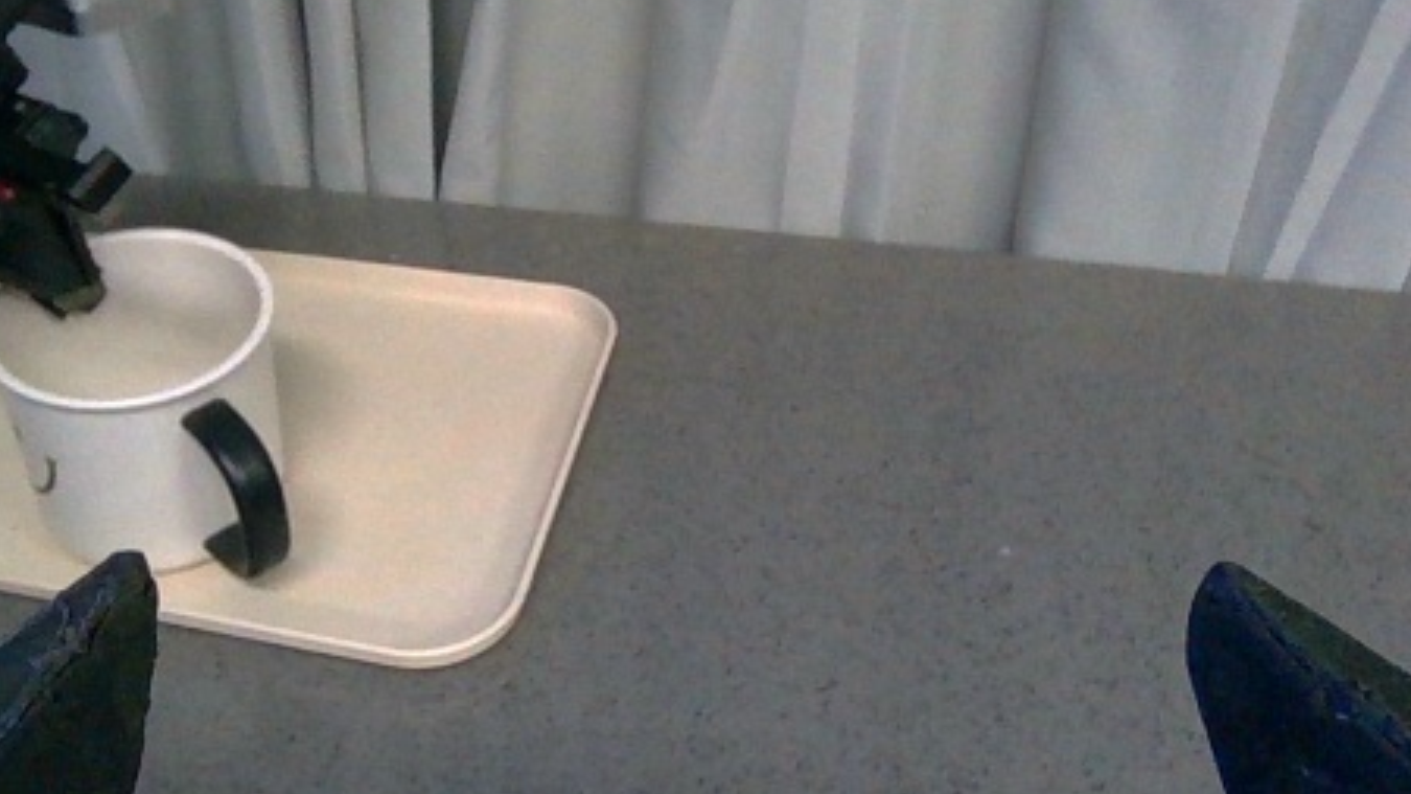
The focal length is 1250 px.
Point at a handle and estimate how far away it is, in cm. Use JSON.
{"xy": [252, 544], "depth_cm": 40.6}
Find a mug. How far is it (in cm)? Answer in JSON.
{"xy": [170, 331], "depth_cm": 46.5}
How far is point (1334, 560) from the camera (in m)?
0.441
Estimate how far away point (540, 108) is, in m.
0.649
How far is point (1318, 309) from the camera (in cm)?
58.2
